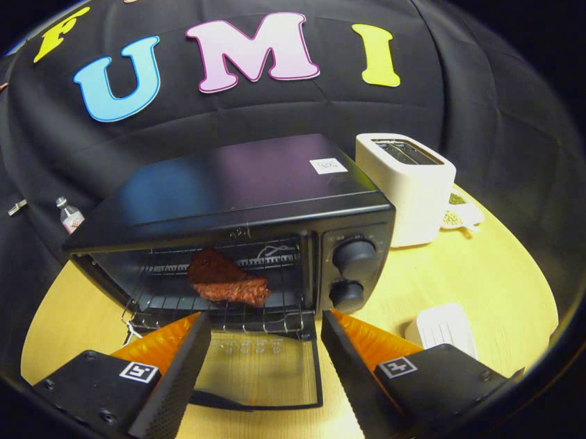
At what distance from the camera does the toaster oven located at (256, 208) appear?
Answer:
16.8cm
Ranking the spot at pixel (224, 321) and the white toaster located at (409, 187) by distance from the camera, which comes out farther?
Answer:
the white toaster located at (409, 187)
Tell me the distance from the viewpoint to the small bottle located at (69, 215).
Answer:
34.3cm
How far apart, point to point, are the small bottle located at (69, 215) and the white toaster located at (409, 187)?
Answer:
68.8cm
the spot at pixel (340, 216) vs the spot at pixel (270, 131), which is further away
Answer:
the spot at pixel (270, 131)
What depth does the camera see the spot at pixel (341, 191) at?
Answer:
17.8cm
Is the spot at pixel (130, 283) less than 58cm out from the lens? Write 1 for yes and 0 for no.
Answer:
1
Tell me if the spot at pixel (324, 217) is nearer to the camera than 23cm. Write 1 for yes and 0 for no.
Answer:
1
